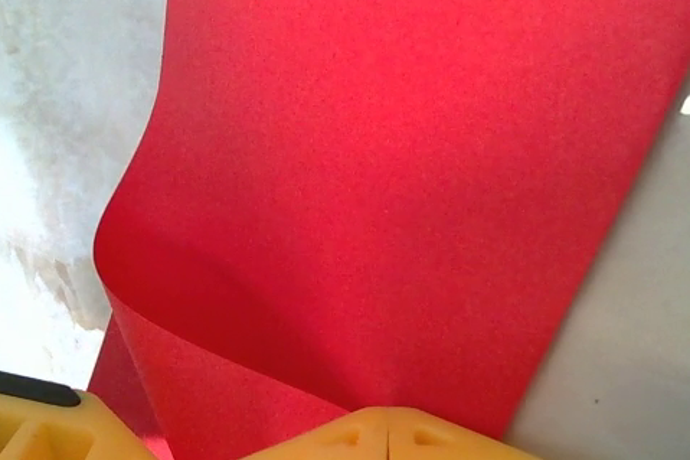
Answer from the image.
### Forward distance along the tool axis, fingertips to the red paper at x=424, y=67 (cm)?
In the gripper's forward direction, the gap from the tips to the red paper at x=424, y=67 measures 0.8 centimeters.

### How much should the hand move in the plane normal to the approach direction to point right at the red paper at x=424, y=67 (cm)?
To line the gripper up with the red paper at x=424, y=67 in its own frame, it should move 0.4 centimeters right and 5.8 centimeters up.

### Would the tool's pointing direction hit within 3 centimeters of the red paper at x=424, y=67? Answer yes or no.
No

